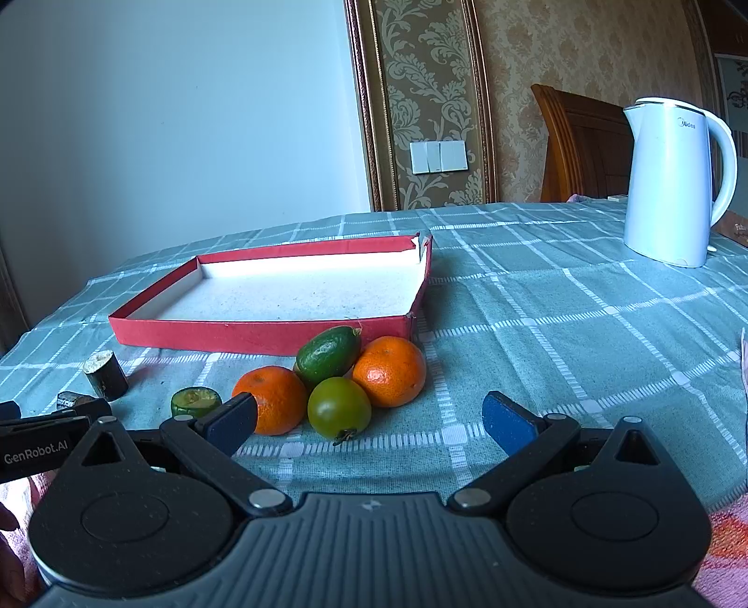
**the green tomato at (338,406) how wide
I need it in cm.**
Roughly 3.5 centimeters.

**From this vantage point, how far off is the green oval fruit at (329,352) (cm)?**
The depth is 20.2 centimeters.

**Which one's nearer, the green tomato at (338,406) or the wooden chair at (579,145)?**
the green tomato

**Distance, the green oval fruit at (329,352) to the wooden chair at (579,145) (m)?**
Just about 1.235 meters.

